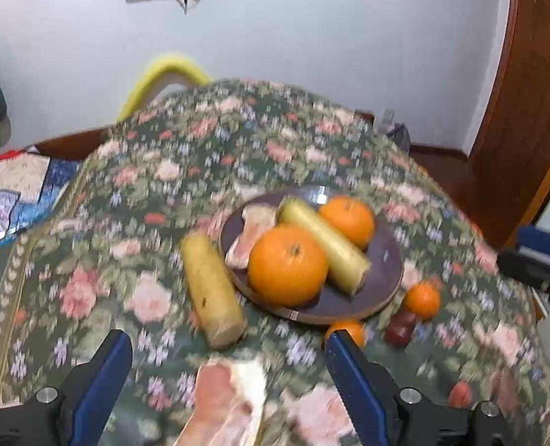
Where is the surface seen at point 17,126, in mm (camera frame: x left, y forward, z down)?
(1294, 1097, -557)

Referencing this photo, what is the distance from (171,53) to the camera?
1.194 meters

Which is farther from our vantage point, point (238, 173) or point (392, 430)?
point (238, 173)

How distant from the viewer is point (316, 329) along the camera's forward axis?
25.2 cm

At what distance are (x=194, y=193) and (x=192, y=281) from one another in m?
0.209

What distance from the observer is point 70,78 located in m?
1.079

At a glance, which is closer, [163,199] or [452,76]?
[163,199]

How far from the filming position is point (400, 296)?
0.286 metres

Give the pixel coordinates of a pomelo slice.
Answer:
(254, 235)

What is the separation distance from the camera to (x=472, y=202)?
171.3cm

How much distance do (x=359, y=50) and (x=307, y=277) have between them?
63.33 inches

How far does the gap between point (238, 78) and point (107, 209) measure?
1211 millimetres

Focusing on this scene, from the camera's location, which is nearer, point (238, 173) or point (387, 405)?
point (387, 405)

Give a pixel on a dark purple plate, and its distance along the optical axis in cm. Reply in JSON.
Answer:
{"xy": [382, 281], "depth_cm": 28.5}

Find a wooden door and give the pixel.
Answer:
[534,100]

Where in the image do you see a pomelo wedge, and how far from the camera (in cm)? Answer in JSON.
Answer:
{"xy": [217, 429], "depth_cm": 15.7}

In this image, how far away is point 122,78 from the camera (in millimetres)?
1187

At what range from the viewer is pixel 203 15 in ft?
3.666

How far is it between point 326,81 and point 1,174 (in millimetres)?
1530

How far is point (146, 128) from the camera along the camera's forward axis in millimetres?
570

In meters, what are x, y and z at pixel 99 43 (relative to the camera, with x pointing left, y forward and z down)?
(0.747, 1.032, -0.855)
